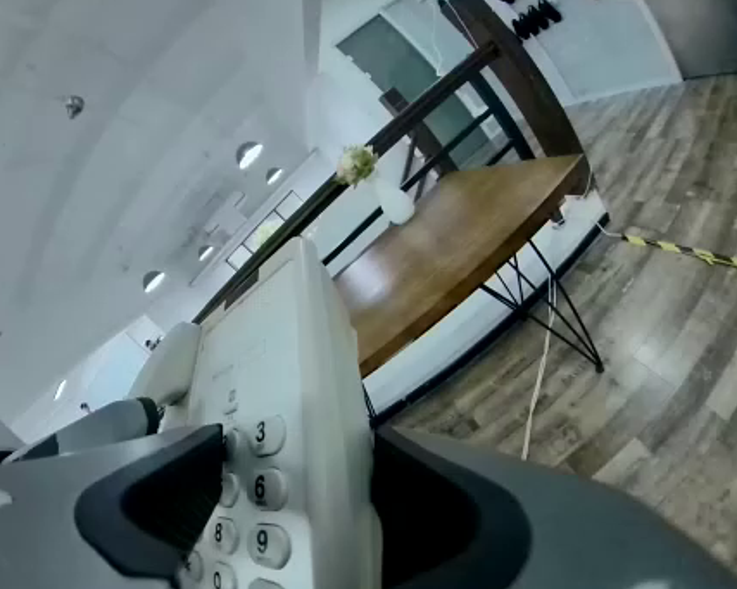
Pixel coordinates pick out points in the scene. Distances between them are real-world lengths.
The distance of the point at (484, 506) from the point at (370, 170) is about 112.9 centimeters.
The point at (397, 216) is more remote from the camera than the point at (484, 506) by 111.5 centimeters.
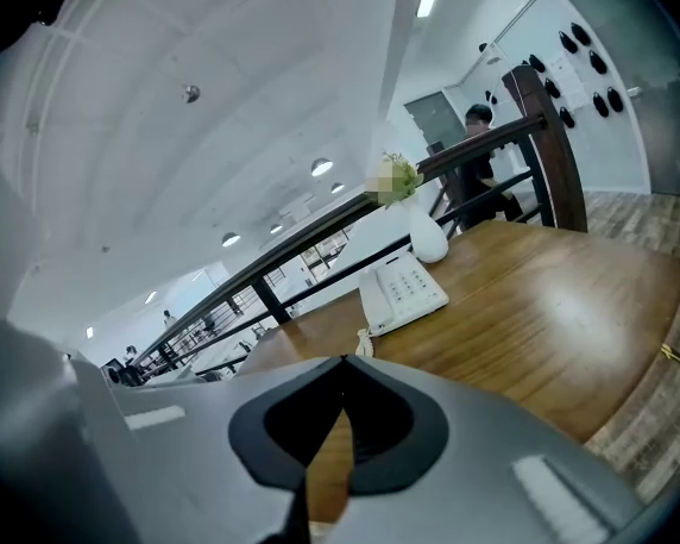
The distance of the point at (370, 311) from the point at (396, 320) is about 6.5 centimeters.
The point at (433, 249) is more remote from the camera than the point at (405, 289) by 15.7 centimeters.
